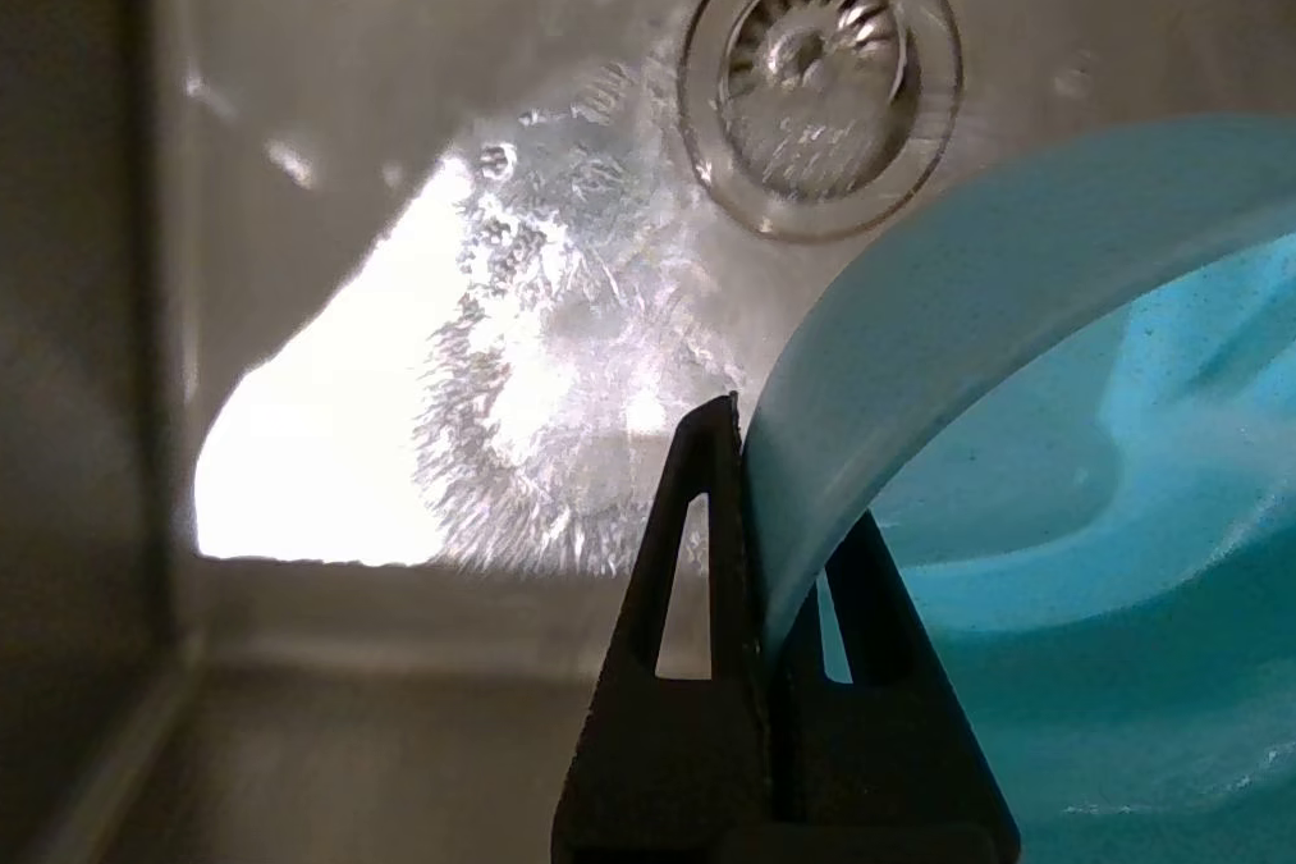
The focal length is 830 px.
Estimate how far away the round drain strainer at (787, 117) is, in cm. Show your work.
Physical span ≈ 10.9 cm
Edges: (683, 117), (952, 117)
Span in pixels = 952 - 683 = 269 px
Depth = focal length · physical span / span in pixels = 830 · 10.9 / 269 = 33.6 cm
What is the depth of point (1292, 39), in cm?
34.2
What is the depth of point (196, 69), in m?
0.269
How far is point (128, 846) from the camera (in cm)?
26.8
